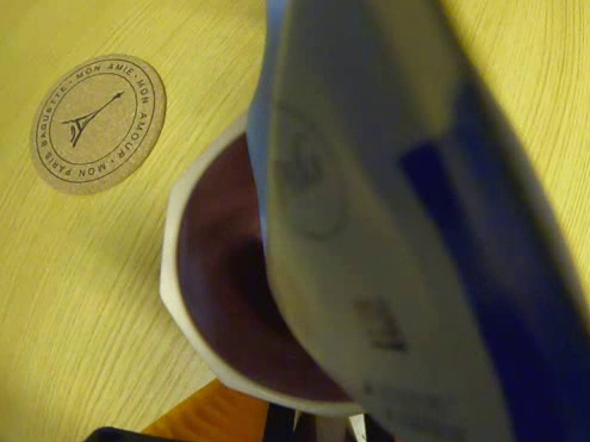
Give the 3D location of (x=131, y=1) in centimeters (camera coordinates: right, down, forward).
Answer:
(-11.6, -16.3, 20.3)

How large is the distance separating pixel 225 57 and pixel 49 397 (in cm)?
24.6

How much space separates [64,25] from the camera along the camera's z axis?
204 mm

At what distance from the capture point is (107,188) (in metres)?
0.18

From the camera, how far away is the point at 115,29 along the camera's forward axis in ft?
0.66

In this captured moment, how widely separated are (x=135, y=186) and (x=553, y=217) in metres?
0.21

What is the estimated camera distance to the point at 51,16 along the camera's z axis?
0.678 feet

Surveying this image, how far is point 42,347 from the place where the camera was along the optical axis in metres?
0.17

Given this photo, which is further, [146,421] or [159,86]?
[159,86]

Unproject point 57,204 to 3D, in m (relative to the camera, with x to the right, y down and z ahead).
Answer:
(-0.132, -0.007, 0.183)

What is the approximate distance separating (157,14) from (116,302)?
0.19 metres

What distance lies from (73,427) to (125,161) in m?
0.18

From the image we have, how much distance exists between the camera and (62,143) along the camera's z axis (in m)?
0.19

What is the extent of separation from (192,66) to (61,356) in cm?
19.7

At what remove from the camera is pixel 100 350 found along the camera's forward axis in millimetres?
170

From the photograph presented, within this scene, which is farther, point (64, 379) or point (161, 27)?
point (161, 27)

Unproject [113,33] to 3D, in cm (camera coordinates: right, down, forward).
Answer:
(-12.0, -13.1, 19.9)

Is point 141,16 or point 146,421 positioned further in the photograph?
point 141,16

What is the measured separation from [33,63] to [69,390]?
0.774ft

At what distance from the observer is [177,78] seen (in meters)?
0.19

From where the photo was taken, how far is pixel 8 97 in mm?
197
